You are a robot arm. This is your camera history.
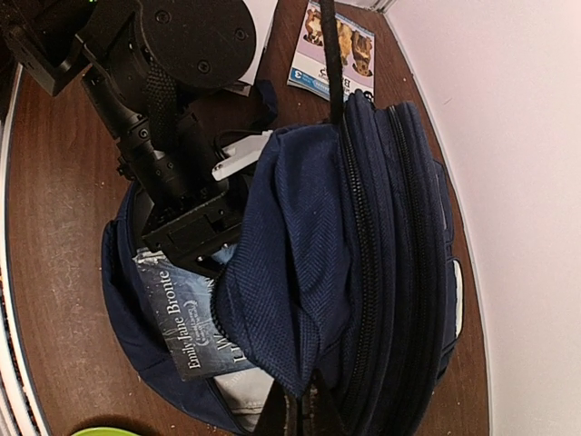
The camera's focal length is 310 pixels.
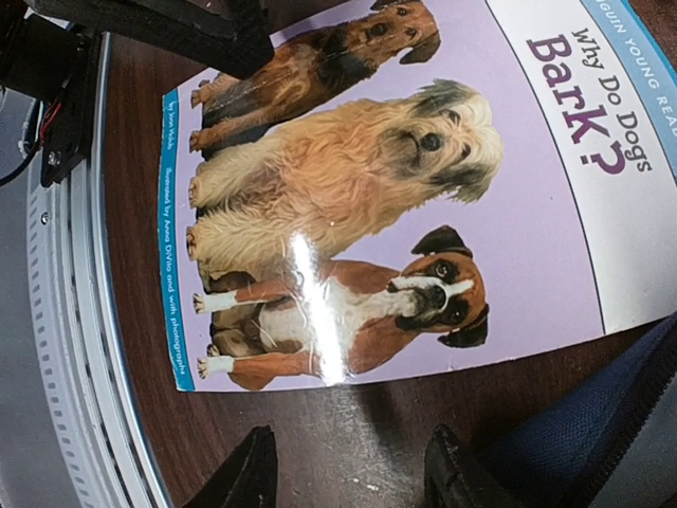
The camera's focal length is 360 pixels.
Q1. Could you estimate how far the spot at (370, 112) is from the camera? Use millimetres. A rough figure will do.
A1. ~128mm

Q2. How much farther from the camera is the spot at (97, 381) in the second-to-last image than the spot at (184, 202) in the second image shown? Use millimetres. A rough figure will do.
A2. 99mm

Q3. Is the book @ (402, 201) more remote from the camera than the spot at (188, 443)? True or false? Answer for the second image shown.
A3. false

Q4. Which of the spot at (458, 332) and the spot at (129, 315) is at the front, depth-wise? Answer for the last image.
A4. the spot at (458, 332)

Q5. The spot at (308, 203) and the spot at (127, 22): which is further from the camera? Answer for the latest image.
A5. the spot at (308, 203)

